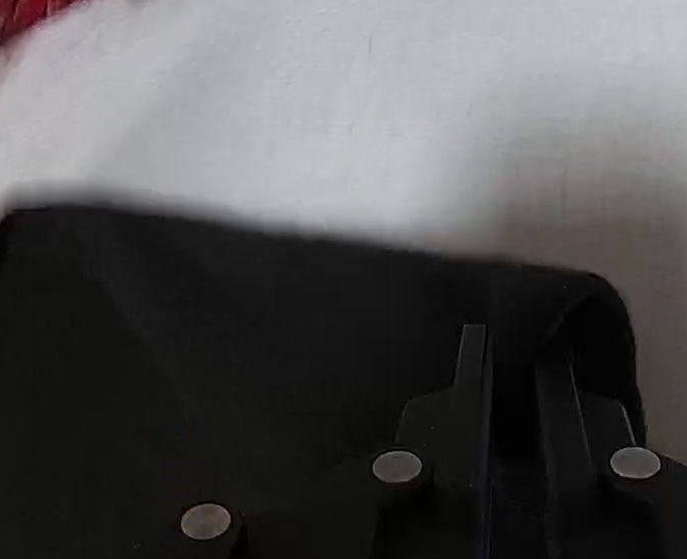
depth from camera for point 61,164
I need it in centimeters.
40.0cm.
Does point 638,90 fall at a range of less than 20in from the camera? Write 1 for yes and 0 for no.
1
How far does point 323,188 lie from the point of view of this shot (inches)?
9.7in.
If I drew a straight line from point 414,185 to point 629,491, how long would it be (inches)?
6.5in.
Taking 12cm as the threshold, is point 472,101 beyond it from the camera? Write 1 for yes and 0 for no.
1
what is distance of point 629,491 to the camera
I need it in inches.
2.8in.
